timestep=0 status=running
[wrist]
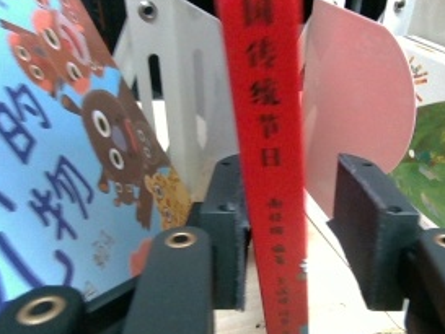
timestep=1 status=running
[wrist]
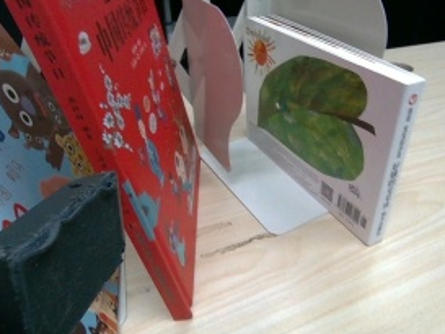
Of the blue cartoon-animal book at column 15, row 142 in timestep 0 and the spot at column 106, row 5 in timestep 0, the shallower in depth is the blue cartoon-animal book at column 15, row 142 in timestep 0.
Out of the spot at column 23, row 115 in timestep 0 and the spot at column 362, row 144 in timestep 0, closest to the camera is the spot at column 23, row 115 in timestep 0.
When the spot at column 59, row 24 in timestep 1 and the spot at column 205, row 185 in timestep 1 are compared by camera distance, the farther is the spot at column 205, row 185 in timestep 1.
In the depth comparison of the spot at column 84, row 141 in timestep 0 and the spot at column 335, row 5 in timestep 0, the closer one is the spot at column 84, row 141 in timestep 0.
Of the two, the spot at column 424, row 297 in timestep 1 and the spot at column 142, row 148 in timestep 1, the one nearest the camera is the spot at column 142, row 148 in timestep 1.
